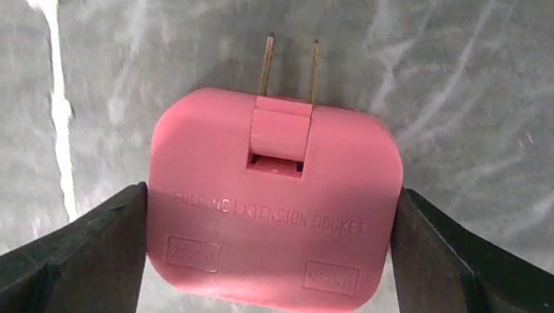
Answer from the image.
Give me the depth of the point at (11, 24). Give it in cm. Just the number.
15.1

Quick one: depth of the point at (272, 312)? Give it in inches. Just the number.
6.8

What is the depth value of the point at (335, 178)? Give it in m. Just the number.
0.133

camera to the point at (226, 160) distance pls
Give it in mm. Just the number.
134

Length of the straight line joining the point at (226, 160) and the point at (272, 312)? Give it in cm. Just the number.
6.2

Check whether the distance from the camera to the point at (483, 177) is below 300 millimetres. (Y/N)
Y.

